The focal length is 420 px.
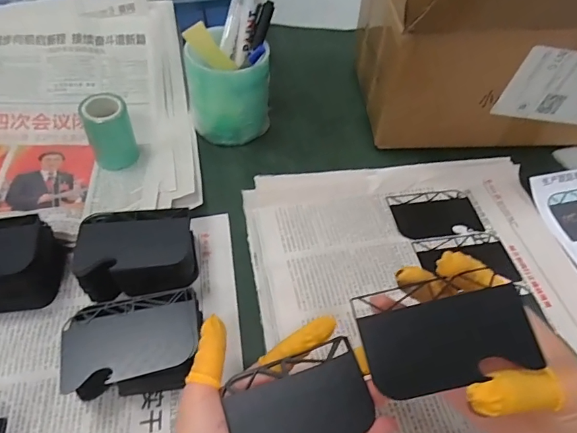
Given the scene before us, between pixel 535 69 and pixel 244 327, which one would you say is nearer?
pixel 244 327

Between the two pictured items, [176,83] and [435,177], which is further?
[176,83]

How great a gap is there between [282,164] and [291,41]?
10.18 inches

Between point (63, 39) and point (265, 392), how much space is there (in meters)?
0.420

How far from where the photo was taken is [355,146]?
1.565 ft

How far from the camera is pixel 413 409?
301 mm

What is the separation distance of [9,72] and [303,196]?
1.069ft

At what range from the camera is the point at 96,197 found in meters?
0.396

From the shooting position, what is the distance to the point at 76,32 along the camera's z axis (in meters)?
0.452

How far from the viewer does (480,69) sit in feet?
1.323

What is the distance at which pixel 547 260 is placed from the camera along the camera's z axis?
0.384 meters

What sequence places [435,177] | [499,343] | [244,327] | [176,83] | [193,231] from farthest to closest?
[176,83] > [435,177] > [193,231] > [244,327] > [499,343]

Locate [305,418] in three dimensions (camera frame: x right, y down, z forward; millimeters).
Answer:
(10, 117, 245)

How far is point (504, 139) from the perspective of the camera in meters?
0.457

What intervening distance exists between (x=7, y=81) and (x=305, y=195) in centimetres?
32.6

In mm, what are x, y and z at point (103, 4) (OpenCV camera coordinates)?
(-201, -231, 460)

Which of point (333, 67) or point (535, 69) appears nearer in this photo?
point (535, 69)

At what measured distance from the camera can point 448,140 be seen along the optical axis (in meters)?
0.449

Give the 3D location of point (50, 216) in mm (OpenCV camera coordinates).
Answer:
(-205, 0, 364)

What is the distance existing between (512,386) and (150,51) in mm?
452

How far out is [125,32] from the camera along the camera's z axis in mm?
459

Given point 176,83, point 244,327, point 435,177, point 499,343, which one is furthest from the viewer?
point 176,83

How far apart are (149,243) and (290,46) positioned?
0.406 meters
